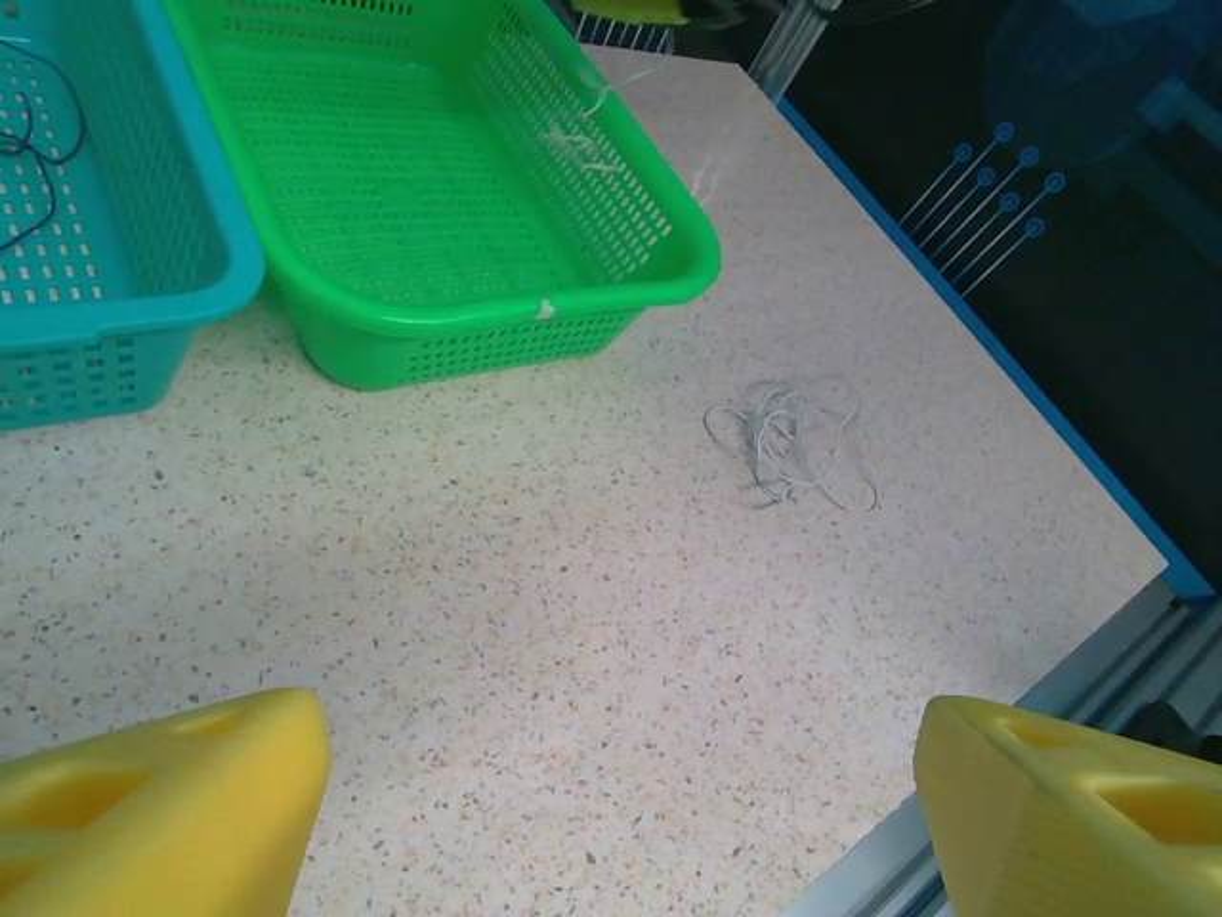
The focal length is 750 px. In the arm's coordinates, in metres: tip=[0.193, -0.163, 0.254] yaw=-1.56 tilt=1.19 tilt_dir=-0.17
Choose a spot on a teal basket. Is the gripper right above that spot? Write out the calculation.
Teal basket: pixel (146, 253)
Where the gripper would land: below the picture
Offset right in the picture ≈ -0.161 m
Offset up in the picture ≈ 0.267 m
Picture right, in the arm's axes = (cos(yaw), sin(yaw)) = (cos(-1.56), sin(-1.56)) = (0.011, -1.000)
Picture up, in the arm's axes = (-sin(yaw), cos(yaw)) = (1.000, 0.011)
Move = offset right · picture right + offset up · picture up = -0.161 · (0.011, -1.000) + 0.267 · (1.000, 0.011) = (0.265, 0.164) m
Target = tip + move = (0.193, -0.163) + (0.265, 0.164) = (0.458, 0.001) m
Length of the move = √(0.265² + 0.164²) = 0.312 m
Lined up (within 0.02 m)? 0.312 ≥ 0.02, so no
